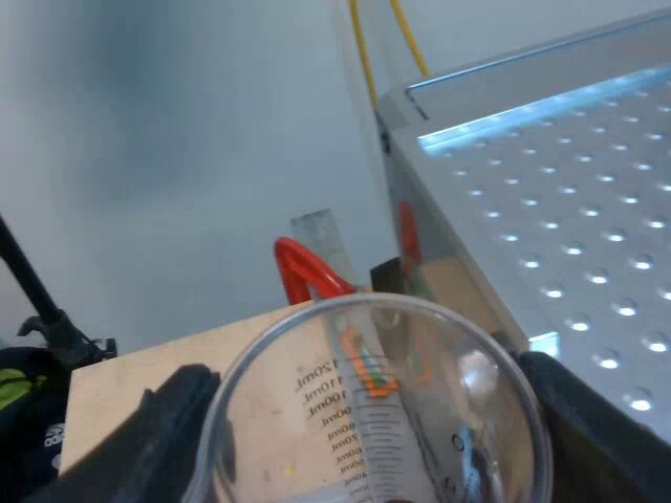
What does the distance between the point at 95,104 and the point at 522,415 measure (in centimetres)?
107.6

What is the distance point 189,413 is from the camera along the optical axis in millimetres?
99

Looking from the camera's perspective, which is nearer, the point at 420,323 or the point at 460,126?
the point at 420,323

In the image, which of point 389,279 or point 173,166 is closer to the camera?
point 389,279

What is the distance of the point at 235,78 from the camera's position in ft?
3.492

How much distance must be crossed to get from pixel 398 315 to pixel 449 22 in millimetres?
1045

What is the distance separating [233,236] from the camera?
1259 mm

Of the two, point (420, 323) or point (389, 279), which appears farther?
point (389, 279)

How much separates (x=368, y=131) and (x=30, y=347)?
33.33 inches

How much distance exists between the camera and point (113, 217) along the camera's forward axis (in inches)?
46.48

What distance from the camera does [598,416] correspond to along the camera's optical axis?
0.091m

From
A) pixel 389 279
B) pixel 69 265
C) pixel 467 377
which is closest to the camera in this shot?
pixel 467 377

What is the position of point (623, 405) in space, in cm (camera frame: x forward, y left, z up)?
(20.2, -8.8, -4.3)

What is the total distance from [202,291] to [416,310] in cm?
124.6

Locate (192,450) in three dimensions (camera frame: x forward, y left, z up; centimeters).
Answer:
(10.0, 2.4, -2.9)

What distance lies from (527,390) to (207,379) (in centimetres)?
5.4

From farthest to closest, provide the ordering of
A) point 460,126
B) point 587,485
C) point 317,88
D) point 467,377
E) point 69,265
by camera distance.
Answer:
point 69,265, point 317,88, point 460,126, point 467,377, point 587,485

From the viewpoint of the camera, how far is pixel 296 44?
1051 millimetres

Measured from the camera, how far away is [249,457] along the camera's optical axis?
0.375 ft

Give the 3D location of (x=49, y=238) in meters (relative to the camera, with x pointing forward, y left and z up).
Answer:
(1.183, 0.543, 0.054)

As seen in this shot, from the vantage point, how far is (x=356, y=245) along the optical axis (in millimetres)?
1343

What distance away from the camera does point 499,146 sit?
321 millimetres

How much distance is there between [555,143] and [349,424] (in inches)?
8.88
